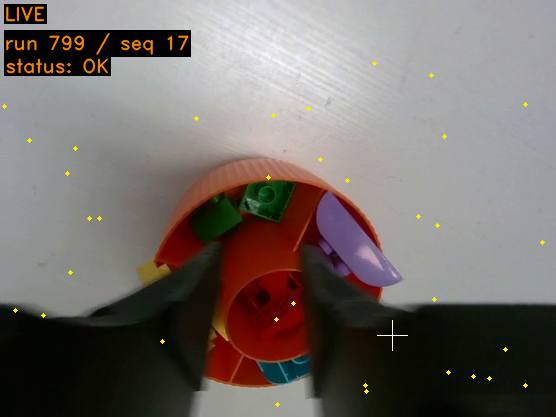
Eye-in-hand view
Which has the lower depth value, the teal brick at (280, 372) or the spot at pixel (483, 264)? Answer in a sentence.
The teal brick at (280, 372) is nearer.
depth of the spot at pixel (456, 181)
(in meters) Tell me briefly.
Looks like 0.319 metres.
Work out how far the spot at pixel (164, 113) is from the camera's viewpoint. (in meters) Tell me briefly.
Looks like 0.257 metres.
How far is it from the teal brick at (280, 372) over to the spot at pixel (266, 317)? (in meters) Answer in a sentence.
The distance is about 0.043 metres.
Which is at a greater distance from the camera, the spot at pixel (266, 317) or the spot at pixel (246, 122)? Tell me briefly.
Probably the spot at pixel (246, 122).
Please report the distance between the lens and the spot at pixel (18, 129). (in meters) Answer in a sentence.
Its depth is about 0.244 metres.
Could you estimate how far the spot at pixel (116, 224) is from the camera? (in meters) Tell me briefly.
0.278 metres, roughly.
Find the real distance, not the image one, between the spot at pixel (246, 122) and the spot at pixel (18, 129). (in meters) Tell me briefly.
About 0.165 metres, straight-line.
